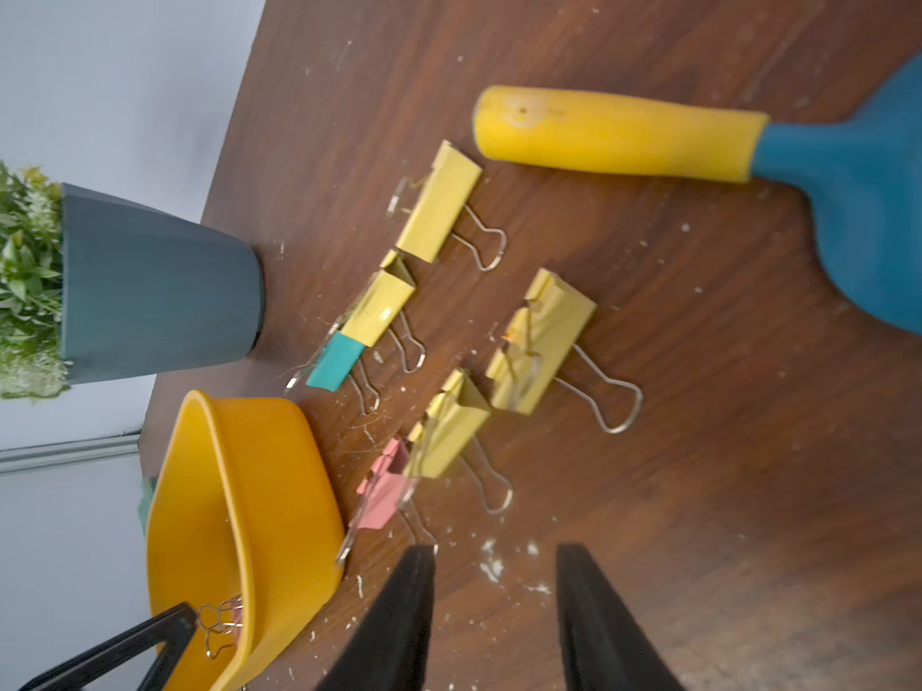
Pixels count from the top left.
### Is 310 millimetres more than the distance from the fingertips to the yellow handle?
1: No 2: Yes
2

